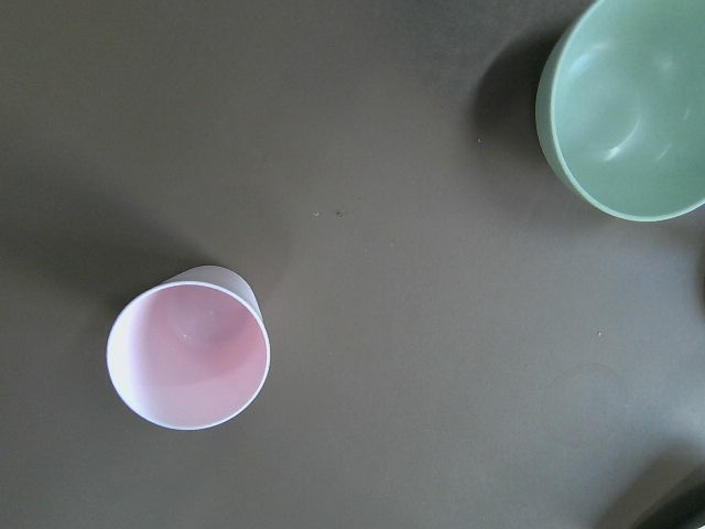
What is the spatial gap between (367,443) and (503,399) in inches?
4.11

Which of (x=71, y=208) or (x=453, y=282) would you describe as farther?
(x=453, y=282)

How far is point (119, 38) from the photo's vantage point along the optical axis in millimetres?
286

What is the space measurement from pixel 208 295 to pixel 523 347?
22.2cm

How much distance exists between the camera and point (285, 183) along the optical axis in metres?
0.32

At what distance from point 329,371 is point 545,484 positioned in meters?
0.20

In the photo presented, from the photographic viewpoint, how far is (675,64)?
0.31m

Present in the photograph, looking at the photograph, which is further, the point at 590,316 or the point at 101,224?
the point at 590,316

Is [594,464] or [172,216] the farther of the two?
[594,464]

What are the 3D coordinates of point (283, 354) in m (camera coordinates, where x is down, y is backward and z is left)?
(0.061, -0.341, 0.047)

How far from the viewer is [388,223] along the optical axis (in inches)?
13.05

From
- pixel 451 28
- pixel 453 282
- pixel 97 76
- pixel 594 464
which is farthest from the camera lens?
pixel 594 464

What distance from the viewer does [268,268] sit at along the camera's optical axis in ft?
1.07

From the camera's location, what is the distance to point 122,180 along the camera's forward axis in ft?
0.99

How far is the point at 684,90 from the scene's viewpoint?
12.45 inches

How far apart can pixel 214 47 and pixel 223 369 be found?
18.8cm

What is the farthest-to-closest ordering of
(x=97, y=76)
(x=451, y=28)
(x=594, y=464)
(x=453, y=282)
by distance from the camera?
(x=594, y=464) → (x=453, y=282) → (x=451, y=28) → (x=97, y=76)

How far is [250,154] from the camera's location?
0.31 metres

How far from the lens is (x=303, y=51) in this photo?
302mm

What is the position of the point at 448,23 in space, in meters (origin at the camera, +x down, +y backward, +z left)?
(-0.146, -0.310, -0.058)

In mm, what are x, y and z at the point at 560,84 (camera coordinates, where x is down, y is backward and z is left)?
(-111, -315, -128)

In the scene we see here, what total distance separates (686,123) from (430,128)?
16.0 centimetres

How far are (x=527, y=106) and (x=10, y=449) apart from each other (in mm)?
400
